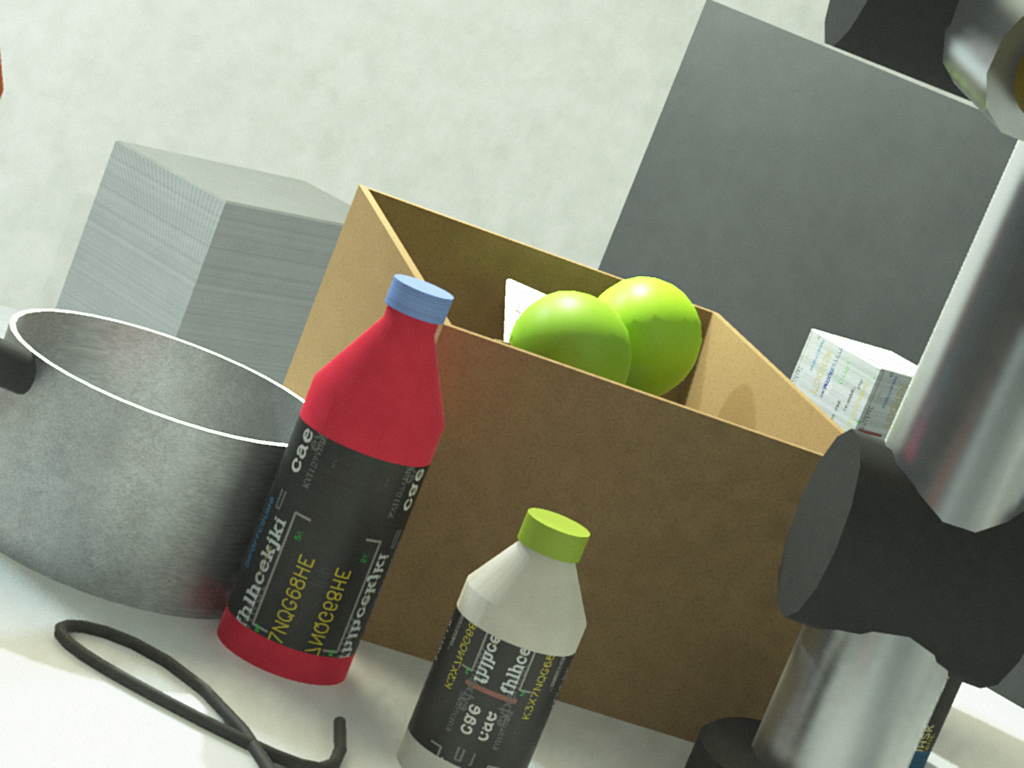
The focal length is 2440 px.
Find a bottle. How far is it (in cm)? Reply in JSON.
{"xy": [342, 496], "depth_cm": 113.6}
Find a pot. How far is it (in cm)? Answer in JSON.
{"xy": [132, 466], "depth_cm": 114.8}
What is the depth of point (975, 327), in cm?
113.6
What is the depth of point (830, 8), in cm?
107.2
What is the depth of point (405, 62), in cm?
480.8
